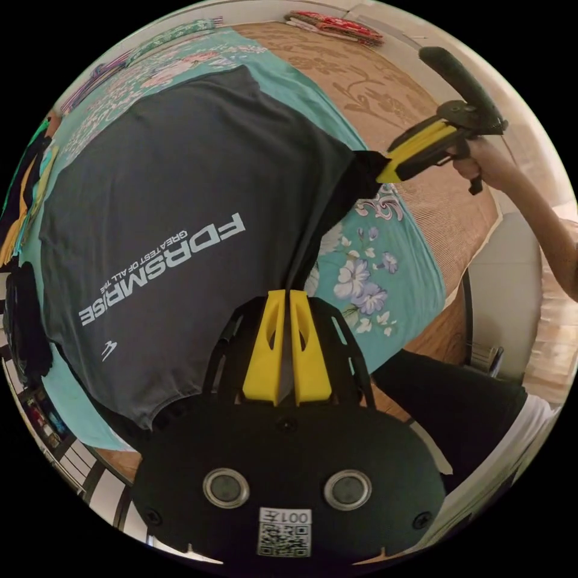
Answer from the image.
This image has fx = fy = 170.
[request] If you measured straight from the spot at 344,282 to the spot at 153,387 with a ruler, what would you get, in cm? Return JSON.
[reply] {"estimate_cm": 39.1}
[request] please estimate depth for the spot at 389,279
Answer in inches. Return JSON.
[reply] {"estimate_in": 11.5}
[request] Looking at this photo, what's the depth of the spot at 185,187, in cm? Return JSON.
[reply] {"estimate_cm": 22.5}
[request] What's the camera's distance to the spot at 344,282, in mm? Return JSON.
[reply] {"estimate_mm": 280}
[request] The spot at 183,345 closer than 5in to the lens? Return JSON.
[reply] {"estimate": false}
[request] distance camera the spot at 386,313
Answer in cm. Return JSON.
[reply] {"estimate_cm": 28.9}
